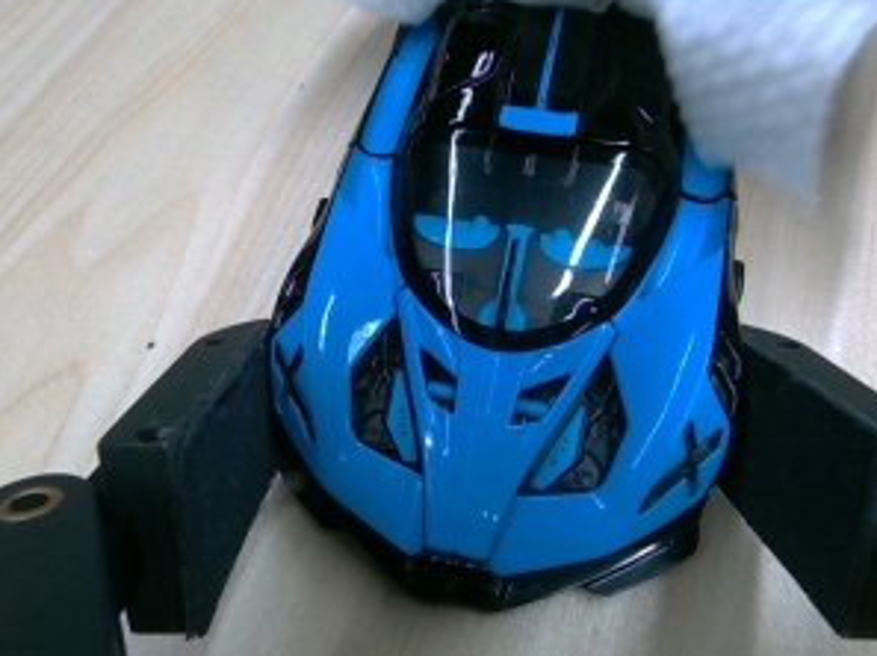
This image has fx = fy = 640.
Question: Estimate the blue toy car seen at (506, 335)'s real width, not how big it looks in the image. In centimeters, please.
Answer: 6.0 cm

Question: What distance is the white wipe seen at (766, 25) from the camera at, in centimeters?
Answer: 8.8 cm

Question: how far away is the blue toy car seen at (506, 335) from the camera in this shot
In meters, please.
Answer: 0.084 m

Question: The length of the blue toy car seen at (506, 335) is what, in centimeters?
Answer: 8.5 cm

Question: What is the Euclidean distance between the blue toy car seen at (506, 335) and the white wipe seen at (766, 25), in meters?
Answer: 0.056 m

